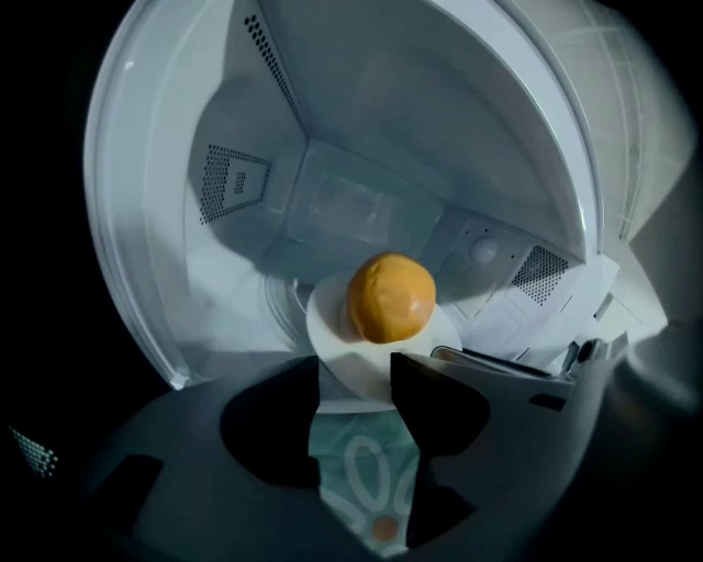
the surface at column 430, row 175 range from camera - 20 cm.
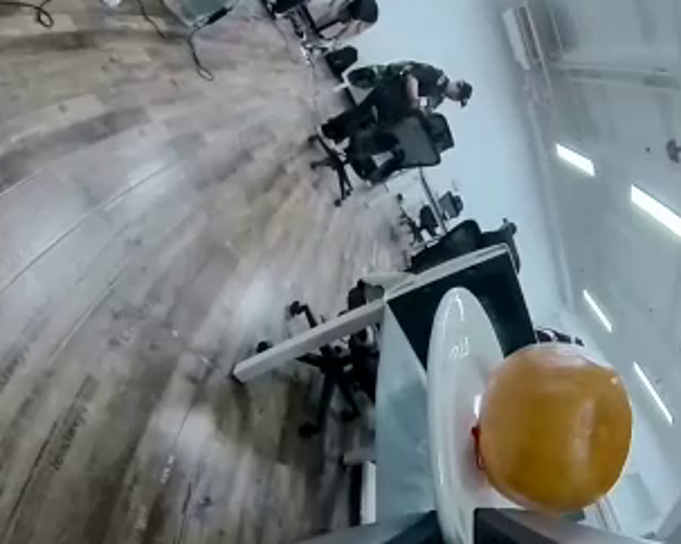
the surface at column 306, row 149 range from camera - 299 cm.
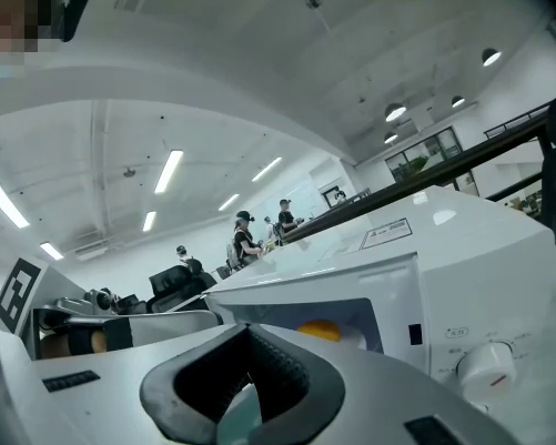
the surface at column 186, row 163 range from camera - 333 cm.
